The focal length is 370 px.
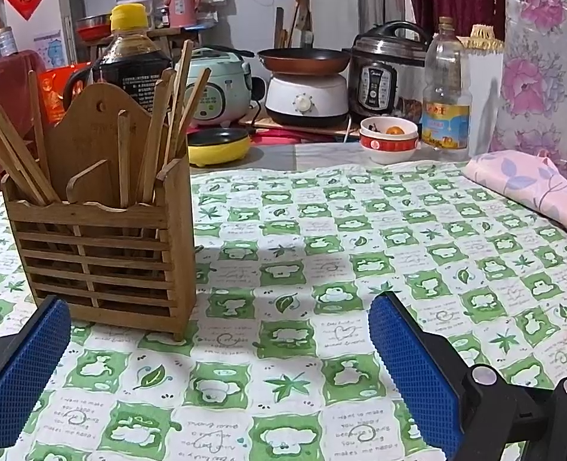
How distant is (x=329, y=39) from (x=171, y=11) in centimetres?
98.3

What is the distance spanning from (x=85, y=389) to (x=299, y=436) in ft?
0.50

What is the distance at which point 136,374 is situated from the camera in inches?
9.57

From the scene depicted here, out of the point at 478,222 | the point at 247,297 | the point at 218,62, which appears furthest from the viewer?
the point at 218,62

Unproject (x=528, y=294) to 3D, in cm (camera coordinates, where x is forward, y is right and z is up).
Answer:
(31.3, 25.5, -7.1)

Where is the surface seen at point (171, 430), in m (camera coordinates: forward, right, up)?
(0.204, -0.066, -0.130)

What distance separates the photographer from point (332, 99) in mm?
891

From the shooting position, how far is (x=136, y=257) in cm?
25.3

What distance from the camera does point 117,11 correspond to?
0.26 m

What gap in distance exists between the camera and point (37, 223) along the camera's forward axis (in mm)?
241

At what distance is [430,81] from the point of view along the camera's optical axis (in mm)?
691

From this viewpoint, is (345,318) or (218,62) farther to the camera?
(218,62)

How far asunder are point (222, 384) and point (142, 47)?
0.28 m

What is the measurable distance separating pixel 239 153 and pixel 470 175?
1.449 feet

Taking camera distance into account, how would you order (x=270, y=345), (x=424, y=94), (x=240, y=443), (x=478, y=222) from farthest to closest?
(x=424, y=94) → (x=478, y=222) → (x=270, y=345) → (x=240, y=443)

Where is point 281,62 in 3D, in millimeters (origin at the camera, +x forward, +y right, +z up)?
(843, 5, 411)

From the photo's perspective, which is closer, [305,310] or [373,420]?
[373,420]

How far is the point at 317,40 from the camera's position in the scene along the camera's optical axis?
207.0 centimetres

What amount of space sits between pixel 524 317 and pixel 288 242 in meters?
0.27

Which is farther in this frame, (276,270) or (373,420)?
(276,270)

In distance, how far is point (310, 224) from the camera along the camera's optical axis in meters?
0.46

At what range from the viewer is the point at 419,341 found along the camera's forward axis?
80mm

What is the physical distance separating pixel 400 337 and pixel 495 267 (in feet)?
1.12
